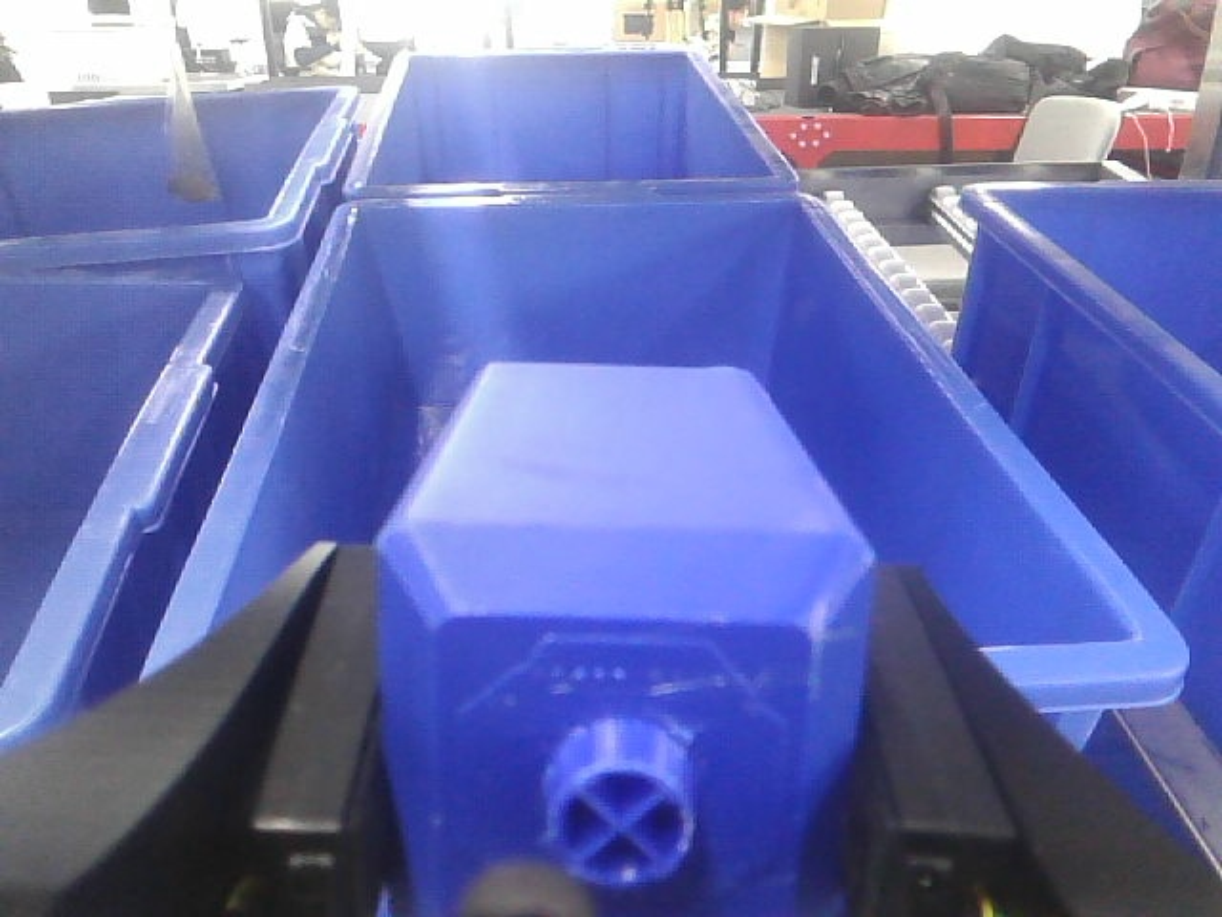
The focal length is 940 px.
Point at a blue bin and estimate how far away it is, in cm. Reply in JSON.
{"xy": [520, 123], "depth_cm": 108.7}
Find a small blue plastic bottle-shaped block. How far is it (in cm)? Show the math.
Pixel: (625, 568)
Edge pixels: (382, 640), (865, 640)
Span in the image = 865 - 382 = 483 px
True span: about 4.1 cm
Depth = focal length * true span / span in the image = 940 * 4.1 / 483 = 8.0 cm
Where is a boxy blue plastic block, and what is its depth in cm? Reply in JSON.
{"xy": [1093, 306], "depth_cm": 55.2}
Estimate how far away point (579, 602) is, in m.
0.072
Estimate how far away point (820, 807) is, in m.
0.081
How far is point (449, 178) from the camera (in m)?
1.103
